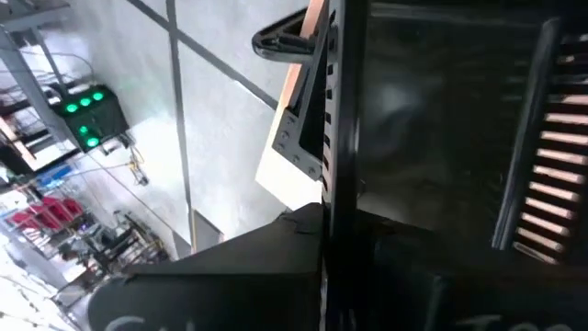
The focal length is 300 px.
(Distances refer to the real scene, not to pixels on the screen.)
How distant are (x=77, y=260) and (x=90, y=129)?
2804 mm

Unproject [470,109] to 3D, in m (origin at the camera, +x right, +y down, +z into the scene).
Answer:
(0.109, -0.037, 0.184)

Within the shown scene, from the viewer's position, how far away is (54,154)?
3.05 m

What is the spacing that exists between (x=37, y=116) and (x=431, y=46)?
3.47 meters

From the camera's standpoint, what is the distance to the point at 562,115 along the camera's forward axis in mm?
172

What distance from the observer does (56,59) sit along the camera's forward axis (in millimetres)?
2522

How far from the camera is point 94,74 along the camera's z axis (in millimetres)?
2406

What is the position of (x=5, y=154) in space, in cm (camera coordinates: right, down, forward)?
(-259.9, -12.2, 262.7)

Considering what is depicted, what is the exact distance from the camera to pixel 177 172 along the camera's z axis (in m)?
2.56

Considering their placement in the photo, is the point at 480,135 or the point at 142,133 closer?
the point at 480,135

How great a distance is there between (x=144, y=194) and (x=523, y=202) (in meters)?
3.86

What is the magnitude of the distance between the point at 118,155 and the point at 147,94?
1.50 metres

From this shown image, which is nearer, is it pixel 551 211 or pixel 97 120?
pixel 551 211

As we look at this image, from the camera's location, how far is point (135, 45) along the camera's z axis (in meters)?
1.79

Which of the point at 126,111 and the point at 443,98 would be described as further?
the point at 126,111

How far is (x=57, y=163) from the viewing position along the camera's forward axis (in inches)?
122.05

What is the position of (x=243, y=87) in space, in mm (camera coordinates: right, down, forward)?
(-262, -396, 1457)

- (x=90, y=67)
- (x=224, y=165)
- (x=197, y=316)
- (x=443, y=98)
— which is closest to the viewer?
(x=197, y=316)

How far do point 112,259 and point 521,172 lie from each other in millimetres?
5274

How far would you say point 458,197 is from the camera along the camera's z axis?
0.21 metres

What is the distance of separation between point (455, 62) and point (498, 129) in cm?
5.2

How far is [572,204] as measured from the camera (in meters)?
0.18

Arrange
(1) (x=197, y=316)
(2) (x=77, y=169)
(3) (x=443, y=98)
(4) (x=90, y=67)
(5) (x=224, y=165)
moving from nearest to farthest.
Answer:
(1) (x=197, y=316) → (3) (x=443, y=98) → (5) (x=224, y=165) → (4) (x=90, y=67) → (2) (x=77, y=169)
